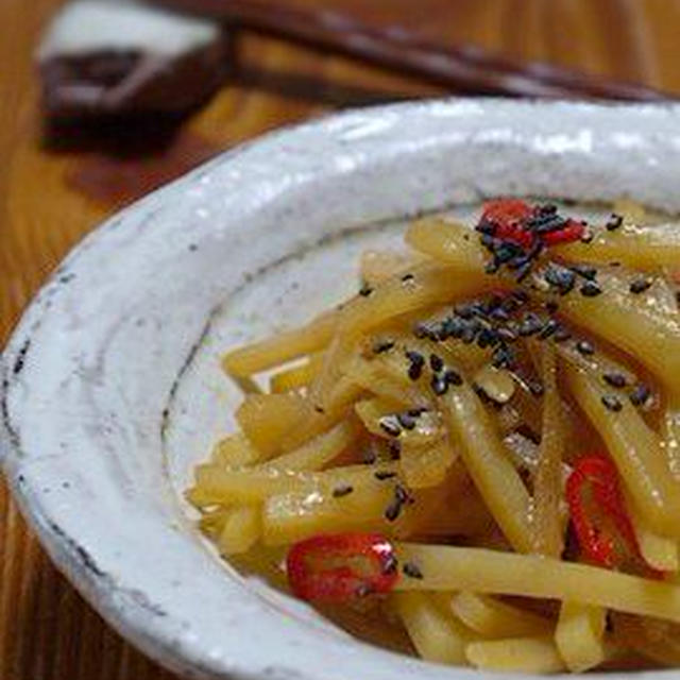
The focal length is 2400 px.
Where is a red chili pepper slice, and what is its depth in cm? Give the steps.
Pixel: (602, 514)
Endpoints: (580, 458), (622, 564)
Apparent size = √((622 − 580)² + (564 − 458)²) = 114 px
Actual size ≈ 1.2 cm
Depth = focal length × actual size ÷ apparent size = 2400 × 1.2 ÷ 114 = 25.3 cm
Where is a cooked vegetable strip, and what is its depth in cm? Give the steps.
Pixel: (548, 466)
Endpoints: (548, 556), (550, 347)
Apparent size = √((550 − 548)² + (556 − 347)²) = 209 px
Actual size ≈ 2.2 cm
Depth = focal length × actual size ÷ apparent size = 2400 × 2.2 ÷ 209 = 25.3 cm
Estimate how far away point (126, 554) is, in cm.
24.6
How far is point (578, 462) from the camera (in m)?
0.262
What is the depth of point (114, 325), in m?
0.284
